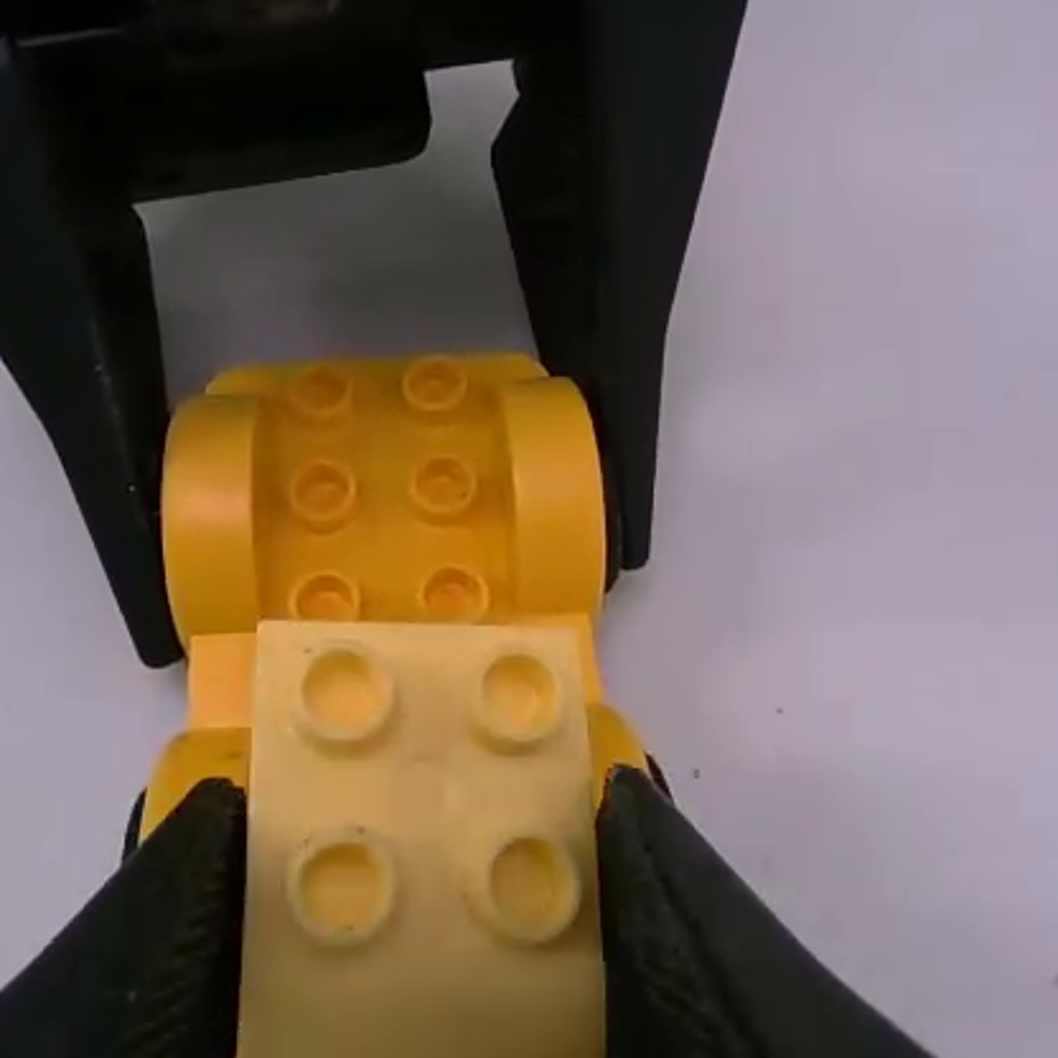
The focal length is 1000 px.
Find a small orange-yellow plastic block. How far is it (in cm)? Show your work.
Location: (423, 924)
Opposite edges: (250, 843), (593, 843)
Span in the image = 593 - 250 = 343 px
Actual span ≈ 2.9 cm
Depth = focal length × actual span / span in the image = 1000 × 2.9 / 343 = 8.5 cm
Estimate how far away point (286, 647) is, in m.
0.090
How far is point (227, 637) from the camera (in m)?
0.112
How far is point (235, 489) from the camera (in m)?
0.110
